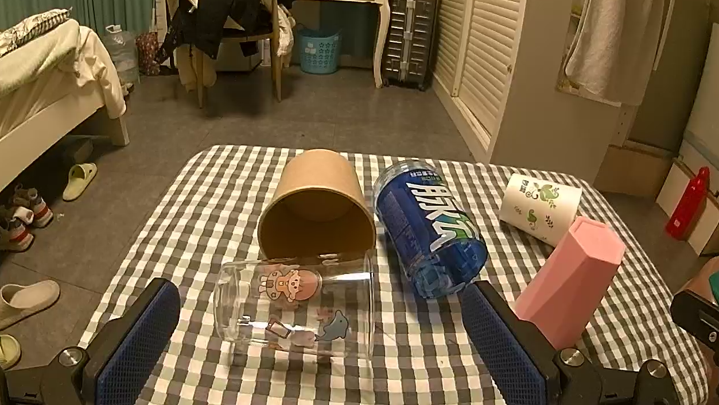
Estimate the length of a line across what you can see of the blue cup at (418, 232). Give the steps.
Real span ≈ 6.4 cm
Endpoints: (392, 245), (464, 210)
Span in pixels = √((464 − 392)² + (245 − 210)²) = 80 px
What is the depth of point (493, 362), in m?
0.083
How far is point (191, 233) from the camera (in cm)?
31.6
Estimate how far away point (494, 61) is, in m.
1.408
